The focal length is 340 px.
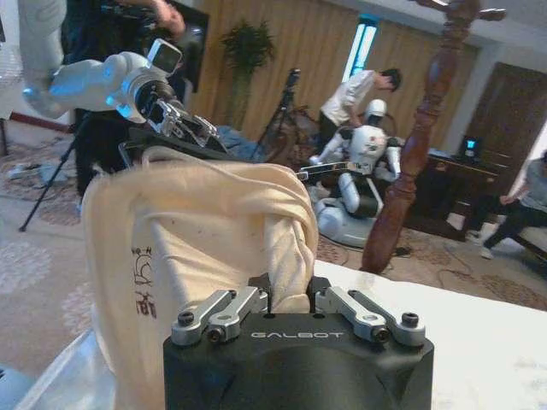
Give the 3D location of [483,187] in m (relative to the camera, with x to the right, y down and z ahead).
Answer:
(2.225, -0.208, 3.434)

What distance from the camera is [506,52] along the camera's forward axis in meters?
4.161

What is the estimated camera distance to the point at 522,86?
4.218 m

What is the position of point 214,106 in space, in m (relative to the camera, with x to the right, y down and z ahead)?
(-0.782, -1.449, 4.776)

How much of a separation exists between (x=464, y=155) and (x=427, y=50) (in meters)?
2.016

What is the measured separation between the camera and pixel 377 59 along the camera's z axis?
15.312 feet

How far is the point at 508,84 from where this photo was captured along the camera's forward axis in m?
4.231

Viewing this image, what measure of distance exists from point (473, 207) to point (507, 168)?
4.981 ft

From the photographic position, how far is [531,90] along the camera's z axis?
4212mm

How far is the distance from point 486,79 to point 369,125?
8.786ft

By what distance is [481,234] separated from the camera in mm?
3715

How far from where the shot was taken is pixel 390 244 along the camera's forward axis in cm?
109.1

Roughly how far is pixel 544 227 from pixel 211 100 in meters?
4.195

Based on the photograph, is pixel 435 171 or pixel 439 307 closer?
pixel 439 307

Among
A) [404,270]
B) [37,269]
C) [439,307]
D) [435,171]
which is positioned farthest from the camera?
[435,171]

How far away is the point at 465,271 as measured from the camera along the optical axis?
9.329 feet

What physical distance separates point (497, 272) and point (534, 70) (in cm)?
287.5

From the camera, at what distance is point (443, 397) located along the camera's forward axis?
576 millimetres

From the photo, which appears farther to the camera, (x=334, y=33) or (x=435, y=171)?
(x=334, y=33)

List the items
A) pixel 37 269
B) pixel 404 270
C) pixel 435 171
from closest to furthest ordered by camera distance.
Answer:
pixel 37 269 < pixel 404 270 < pixel 435 171

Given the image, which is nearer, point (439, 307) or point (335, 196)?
point (439, 307)

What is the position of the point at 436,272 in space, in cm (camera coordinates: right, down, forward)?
(134.5, 51.9, 266.8)

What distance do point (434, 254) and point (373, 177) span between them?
3.125 feet
